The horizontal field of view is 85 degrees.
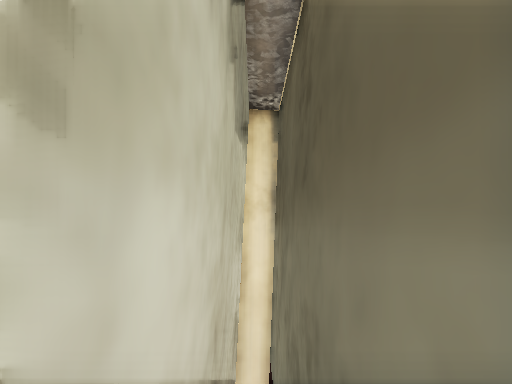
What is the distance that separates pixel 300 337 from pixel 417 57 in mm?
309

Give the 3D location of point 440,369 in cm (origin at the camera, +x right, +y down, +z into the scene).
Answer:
(5.7, 5.5, 8.7)

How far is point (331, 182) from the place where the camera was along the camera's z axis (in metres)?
0.22

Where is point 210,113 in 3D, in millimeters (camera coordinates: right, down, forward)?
(-28, -49, 173)

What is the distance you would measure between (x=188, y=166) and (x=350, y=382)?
15.3 cm

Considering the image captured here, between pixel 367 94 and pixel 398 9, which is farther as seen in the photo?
pixel 367 94

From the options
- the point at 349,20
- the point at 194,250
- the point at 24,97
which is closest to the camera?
the point at 24,97

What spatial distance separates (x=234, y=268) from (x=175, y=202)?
39.7 cm

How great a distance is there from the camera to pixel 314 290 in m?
0.26

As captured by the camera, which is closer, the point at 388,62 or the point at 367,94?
the point at 388,62

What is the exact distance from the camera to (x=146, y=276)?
0.263 ft

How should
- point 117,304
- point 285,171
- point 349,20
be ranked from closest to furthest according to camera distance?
1. point 117,304
2. point 349,20
3. point 285,171

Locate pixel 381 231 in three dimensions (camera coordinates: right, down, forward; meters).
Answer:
(0.059, 0.019, 0.131)

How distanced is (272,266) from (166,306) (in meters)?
0.71

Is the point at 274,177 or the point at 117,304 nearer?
the point at 117,304

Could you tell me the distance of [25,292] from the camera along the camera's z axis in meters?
0.04

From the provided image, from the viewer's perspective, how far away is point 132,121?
0.219 ft

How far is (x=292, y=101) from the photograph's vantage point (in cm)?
51.1

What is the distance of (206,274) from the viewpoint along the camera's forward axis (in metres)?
0.19

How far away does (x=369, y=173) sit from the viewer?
148mm

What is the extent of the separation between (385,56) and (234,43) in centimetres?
21.1

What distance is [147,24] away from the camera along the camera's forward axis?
0.239 feet

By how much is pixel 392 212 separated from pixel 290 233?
338mm
